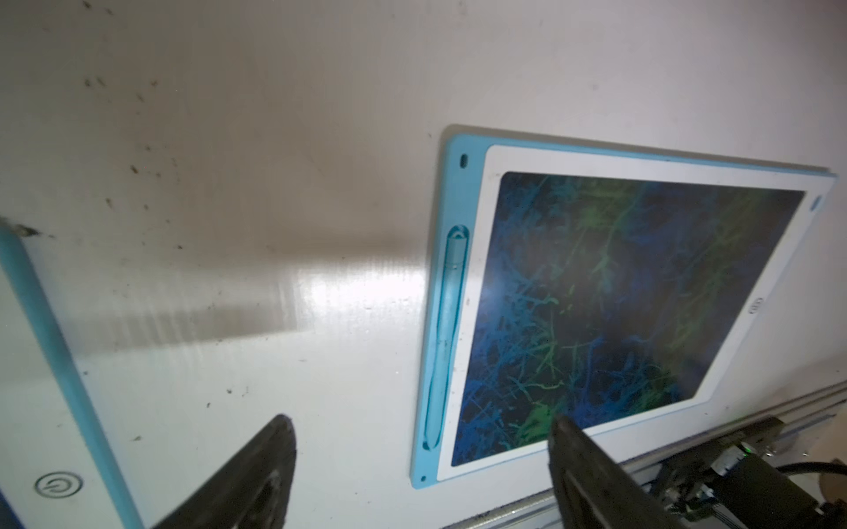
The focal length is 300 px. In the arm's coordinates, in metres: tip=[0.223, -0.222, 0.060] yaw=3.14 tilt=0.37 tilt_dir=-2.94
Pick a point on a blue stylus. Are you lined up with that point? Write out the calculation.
Blue stylus: pixel (446, 329)
Spot straight below the gripper: (385, 339)
Gap right in the image ~ 0.028 m
Gap up in the image ~ 0.003 m
Image right, in the arm's axes = (cos(yaw), sin(yaw)) = (cos(3.14), sin(3.14)) = (-1.000, 0.002)
Image up, in the arm's axes = (-sin(yaw), cos(yaw)) = (-0.002, -1.000)
Move = gap right * image right + gap up * image up = 0.028 * (-1.000, 0.002) + 0.003 * (-0.002, -1.000) = (-0.028, -0.003) m
Target = tip + move = (0.223, -0.222) + (-0.028, -0.003) = (0.195, -0.225) m
Length of the move = sqrt((-0.028)**2 + (-0.003)**2) = 0.028 m
Lined up (within 0.02 m)? 0.028 >= 0.02, so no
